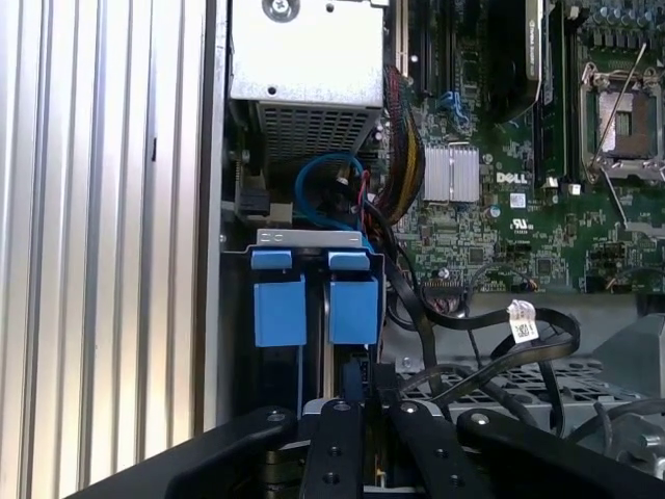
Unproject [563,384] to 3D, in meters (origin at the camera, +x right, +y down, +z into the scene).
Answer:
(0.163, 0.092, 0.288)

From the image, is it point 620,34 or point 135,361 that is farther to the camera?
point 620,34

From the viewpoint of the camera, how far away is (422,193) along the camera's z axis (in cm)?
31.3

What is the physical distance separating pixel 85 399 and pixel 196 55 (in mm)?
281

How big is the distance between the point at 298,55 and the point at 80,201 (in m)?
0.234

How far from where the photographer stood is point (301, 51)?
16.6 cm

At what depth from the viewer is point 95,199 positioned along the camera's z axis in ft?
1.026

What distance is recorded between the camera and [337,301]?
172 millimetres

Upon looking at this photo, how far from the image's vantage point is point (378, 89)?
16.9 centimetres

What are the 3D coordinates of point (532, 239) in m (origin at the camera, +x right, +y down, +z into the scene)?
(0.160, -0.012, 0.329)

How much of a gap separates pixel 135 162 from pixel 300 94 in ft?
0.685

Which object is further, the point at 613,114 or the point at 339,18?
the point at 613,114

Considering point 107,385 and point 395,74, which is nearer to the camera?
point 395,74

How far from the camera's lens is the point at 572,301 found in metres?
0.339

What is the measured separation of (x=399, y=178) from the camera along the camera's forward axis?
242 millimetres

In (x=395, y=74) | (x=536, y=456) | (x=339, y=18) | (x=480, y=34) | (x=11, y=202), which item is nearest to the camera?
(x=536, y=456)

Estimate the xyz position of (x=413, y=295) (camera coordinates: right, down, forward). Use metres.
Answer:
(0.040, 0.021, 0.209)

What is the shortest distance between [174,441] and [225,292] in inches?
7.79

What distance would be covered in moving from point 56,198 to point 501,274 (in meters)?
0.349

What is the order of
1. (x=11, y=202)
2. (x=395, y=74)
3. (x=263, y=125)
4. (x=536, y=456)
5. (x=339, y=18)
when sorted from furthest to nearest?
(x=11, y=202) > (x=395, y=74) > (x=263, y=125) > (x=339, y=18) > (x=536, y=456)

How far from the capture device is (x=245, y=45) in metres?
0.163

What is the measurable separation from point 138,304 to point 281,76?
8.91 inches

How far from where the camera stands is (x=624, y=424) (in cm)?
20.0
